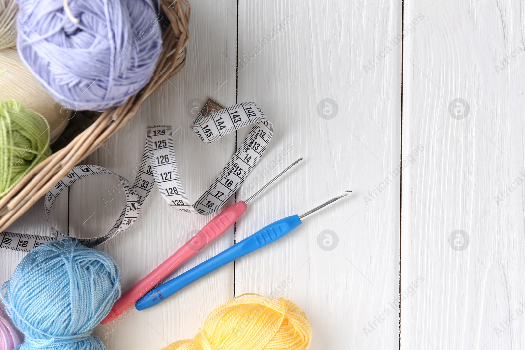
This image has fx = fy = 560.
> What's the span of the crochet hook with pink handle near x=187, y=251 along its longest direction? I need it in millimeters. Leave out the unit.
160
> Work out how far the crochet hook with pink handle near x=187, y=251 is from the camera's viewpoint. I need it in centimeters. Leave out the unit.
34.9
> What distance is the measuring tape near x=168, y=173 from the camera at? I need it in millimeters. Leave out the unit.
331
